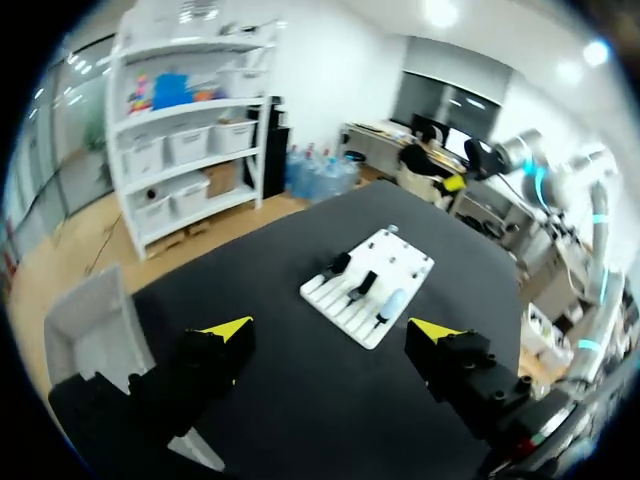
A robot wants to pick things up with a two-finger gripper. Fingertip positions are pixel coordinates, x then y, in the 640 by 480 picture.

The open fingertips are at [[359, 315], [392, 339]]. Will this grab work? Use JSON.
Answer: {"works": false, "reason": "misses"}

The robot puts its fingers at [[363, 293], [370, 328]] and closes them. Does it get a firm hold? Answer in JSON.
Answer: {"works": false, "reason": "misses"}

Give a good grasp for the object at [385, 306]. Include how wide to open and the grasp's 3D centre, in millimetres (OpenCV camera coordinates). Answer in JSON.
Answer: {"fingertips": [[378, 301], [400, 318]], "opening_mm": 45, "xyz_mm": [94, 105, 314]}

